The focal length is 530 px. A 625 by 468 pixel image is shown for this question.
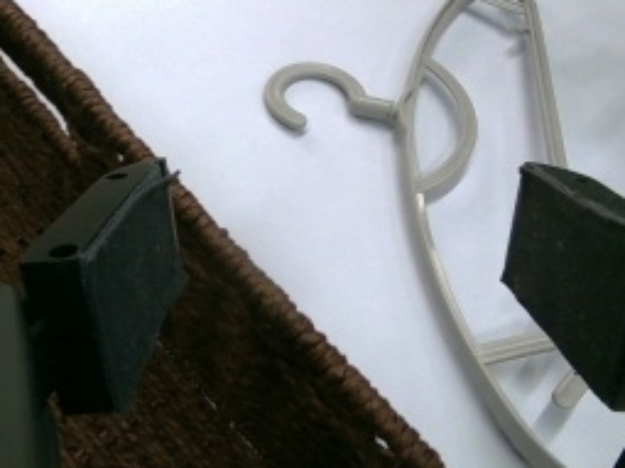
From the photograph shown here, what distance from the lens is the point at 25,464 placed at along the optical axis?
50 millimetres

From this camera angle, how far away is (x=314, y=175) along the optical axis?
0.31 metres

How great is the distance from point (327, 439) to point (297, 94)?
24.9 centimetres

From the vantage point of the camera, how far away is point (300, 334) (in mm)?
125

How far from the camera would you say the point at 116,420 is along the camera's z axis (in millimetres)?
214

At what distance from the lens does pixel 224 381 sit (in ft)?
0.65

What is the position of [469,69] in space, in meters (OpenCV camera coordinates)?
(0.115, -0.120, 0.393)

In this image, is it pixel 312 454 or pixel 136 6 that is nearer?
pixel 312 454

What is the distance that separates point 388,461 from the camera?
12.1 centimetres

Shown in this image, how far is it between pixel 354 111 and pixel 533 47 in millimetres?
182

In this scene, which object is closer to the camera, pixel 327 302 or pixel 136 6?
pixel 327 302

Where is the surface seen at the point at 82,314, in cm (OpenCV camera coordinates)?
(-3.3, 1.2, 7.7)

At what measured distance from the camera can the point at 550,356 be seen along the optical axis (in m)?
0.27

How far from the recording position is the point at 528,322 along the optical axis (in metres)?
0.28

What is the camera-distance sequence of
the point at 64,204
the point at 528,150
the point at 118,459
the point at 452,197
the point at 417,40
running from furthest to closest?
the point at 417,40 → the point at 528,150 → the point at 452,197 → the point at 64,204 → the point at 118,459

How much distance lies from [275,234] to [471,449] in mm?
141

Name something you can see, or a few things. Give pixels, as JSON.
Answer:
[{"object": "hanger", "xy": [432, 160]}]

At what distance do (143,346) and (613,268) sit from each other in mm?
79
